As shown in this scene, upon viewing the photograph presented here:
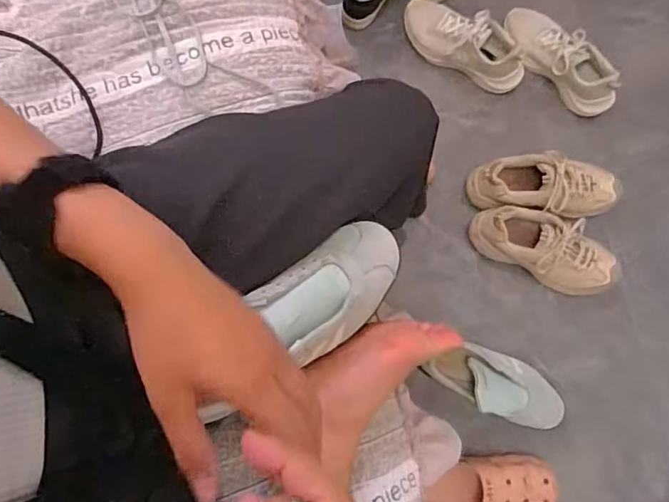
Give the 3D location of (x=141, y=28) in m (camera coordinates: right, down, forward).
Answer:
(-0.203, -0.234, 0.526)

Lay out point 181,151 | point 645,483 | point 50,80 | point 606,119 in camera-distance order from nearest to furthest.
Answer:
point 181,151
point 50,80
point 645,483
point 606,119

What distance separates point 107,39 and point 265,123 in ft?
0.701

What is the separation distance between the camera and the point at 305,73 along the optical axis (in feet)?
1.850

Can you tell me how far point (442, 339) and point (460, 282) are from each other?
0.482 metres

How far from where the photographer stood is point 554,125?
960 mm

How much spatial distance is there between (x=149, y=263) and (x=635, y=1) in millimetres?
1145

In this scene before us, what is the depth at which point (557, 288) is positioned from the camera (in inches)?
35.45

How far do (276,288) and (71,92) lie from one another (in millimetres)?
319

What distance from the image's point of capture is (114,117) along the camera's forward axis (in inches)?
20.77

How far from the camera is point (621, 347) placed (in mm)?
905

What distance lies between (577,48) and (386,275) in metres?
0.676

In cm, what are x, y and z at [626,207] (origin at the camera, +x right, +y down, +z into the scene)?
(54.1, -8.2, 92.0)

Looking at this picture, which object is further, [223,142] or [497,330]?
[497,330]

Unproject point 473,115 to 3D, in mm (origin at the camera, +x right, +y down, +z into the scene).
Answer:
(274, -267, 978)

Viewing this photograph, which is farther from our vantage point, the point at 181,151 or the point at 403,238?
the point at 403,238

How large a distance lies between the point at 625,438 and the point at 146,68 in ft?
3.057

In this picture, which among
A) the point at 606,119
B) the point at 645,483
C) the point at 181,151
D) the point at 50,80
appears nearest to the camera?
the point at 181,151

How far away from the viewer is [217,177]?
1.446 feet

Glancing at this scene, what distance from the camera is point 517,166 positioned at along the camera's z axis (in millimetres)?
890

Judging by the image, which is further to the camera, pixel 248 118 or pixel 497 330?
pixel 497 330

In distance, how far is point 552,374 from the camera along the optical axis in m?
0.908

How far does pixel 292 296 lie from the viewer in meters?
0.434
